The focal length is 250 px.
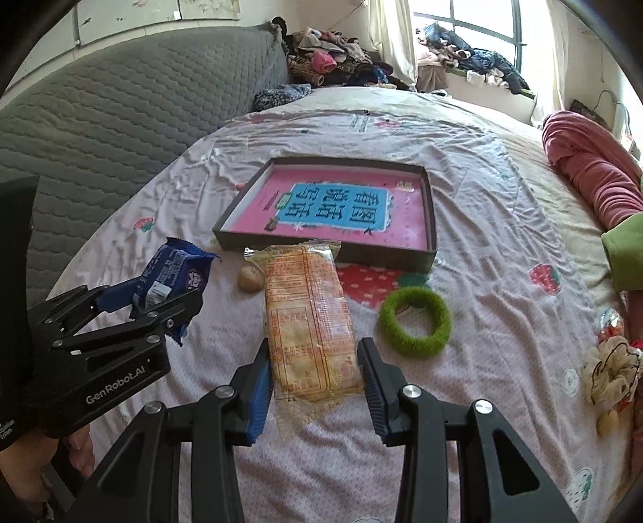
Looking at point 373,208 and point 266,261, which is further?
point 373,208

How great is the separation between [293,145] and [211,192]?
0.779ft

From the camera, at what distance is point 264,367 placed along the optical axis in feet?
0.302

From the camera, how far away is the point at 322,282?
0.388 feet

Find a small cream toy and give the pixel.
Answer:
(611,362)

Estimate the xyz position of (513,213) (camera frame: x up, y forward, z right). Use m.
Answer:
(0.124, 0.336, 0.356)

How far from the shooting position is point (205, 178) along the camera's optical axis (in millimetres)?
512

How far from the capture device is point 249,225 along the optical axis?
0.372m

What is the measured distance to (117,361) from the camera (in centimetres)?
7.6

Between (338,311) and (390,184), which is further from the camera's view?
(390,184)

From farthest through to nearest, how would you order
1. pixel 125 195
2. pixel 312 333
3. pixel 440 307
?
pixel 125 195 > pixel 440 307 > pixel 312 333

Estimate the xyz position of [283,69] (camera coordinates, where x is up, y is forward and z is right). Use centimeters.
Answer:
(139.5, 117.1, -23.6)

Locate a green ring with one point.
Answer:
(416, 322)

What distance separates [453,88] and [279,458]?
9.601 ft

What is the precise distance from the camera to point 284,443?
6.94 inches

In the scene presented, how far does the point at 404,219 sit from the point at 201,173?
498 millimetres

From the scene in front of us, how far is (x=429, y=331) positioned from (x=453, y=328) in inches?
1.12

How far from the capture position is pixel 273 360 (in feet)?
0.334

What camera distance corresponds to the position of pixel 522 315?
218mm

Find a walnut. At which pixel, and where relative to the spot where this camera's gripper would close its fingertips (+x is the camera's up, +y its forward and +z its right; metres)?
[249, 278], offset (0.040, 0.164, -0.086)
